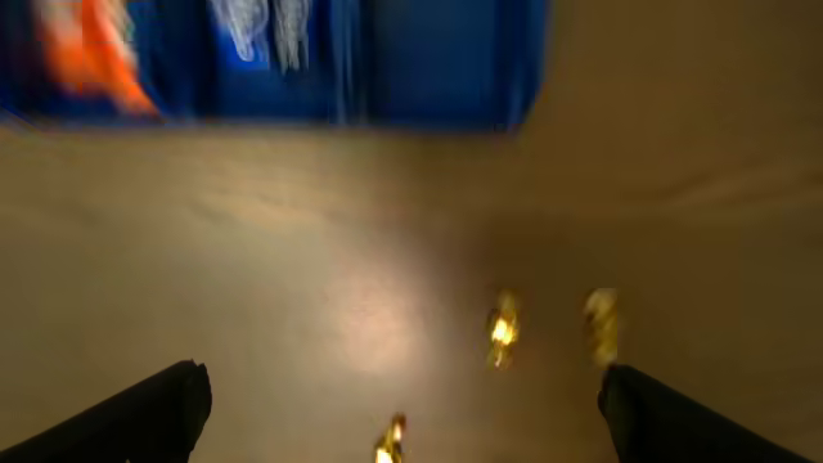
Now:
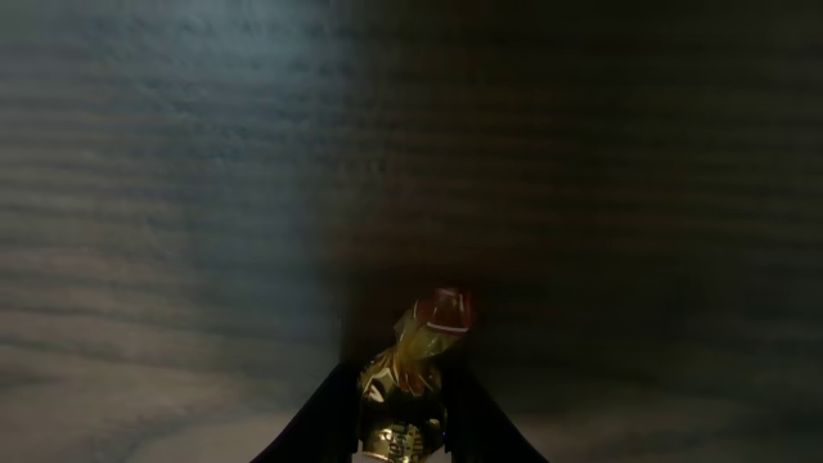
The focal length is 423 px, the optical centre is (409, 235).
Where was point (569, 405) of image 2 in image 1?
on the gripper
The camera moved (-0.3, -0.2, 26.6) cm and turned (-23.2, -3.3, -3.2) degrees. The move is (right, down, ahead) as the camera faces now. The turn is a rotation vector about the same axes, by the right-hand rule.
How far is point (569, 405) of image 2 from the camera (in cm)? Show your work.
In image 1: it moves with the camera, so can't triangulate
Depth ≈ 9.8 cm
